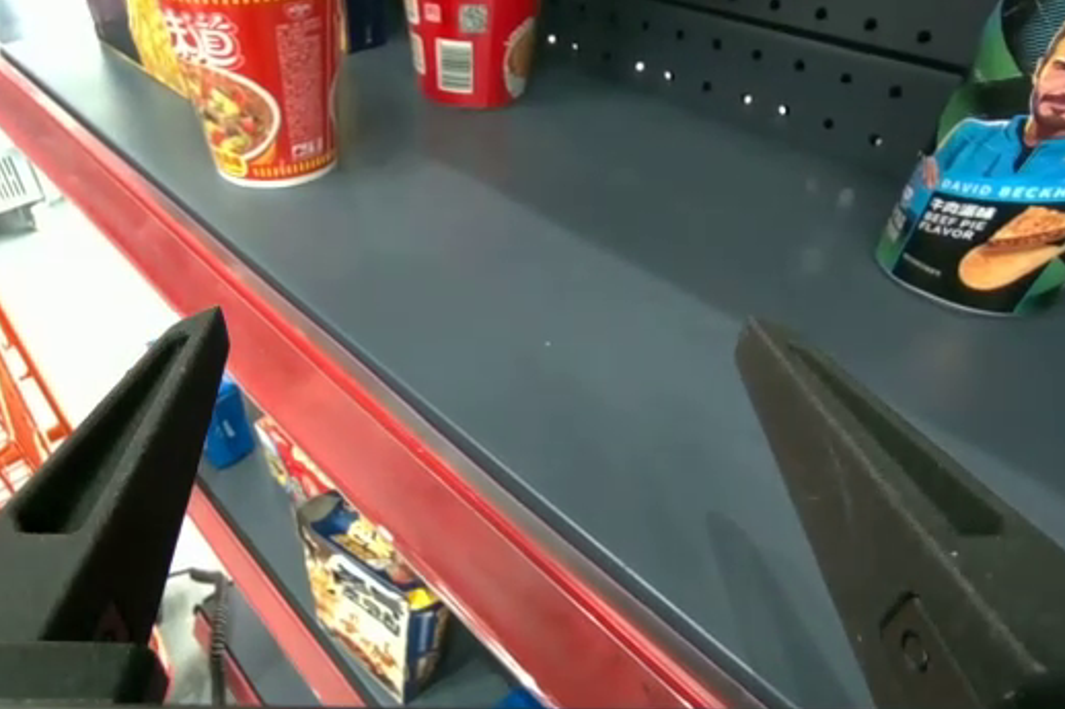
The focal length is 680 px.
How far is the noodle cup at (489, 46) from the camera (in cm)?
43.7
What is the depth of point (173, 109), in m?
0.428
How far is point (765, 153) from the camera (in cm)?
38.8
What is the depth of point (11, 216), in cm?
189.0
